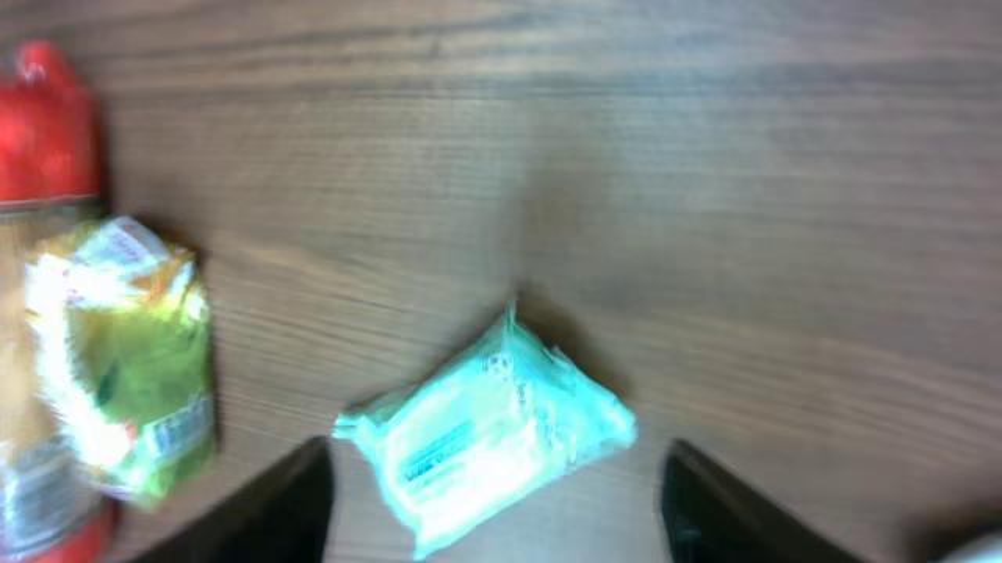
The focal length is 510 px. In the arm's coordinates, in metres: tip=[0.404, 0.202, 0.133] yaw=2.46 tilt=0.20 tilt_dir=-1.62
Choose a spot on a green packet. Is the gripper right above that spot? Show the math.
Green packet: pixel (472, 437)
Where the gripper would land: (535, 270)
Error right in the picture ≈ -0.025 m
Error up in the picture ≈ -0.069 m
Picture right, in the arm's axes = (cos(yaw), sin(yaw)) = (cos(2.46), sin(2.46)) = (-0.777, 0.630)
Picture up, in the arm's axes = (-sin(yaw), cos(yaw)) = (-0.630, -0.777)
Move = error right * picture right + error up * picture up = -0.025 * (-0.777, 0.630) + (-0.069) * (-0.630, -0.777) = (0.063, 0.038) m
New position = tip + move = (0.404, 0.202) + (0.063, 0.038) = (0.467, 0.240) m
Length of the move = sqrt(0.063^2 + 0.038^2) = 0.074 m
Lined up (within 0.02 m)? 0.074 >= 0.02, so no
